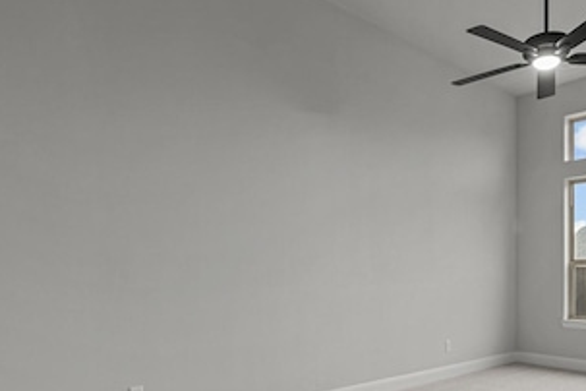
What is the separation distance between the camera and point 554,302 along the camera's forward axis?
558 cm

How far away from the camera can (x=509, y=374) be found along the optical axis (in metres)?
5.12

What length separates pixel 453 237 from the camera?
17.8 ft

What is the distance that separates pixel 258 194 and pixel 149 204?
80 cm

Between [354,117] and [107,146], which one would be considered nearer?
[107,146]

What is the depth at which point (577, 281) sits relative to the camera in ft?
18.2

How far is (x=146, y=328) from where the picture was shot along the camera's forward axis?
3401mm

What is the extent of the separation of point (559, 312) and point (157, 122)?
15.0 ft

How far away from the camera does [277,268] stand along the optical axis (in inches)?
159

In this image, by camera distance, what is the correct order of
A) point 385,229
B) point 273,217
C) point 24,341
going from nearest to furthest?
point 24,341 → point 273,217 → point 385,229

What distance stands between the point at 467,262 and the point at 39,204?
403 cm

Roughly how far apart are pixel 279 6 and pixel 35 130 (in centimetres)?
204

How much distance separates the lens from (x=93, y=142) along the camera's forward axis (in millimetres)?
3400

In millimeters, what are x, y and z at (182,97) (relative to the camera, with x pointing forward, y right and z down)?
(3781, -679, -602)

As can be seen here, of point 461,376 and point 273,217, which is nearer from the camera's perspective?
point 273,217

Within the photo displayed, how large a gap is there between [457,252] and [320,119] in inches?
83.7

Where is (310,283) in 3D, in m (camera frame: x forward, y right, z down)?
(4.21, 0.15, 0.71)

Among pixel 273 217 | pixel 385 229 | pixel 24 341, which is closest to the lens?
pixel 24 341

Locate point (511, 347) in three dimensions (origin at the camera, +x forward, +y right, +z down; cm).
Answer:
(586, 261, 180)

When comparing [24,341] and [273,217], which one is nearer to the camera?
[24,341]

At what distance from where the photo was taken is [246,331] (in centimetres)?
381

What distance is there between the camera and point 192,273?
3632 millimetres

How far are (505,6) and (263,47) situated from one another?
6.71 ft
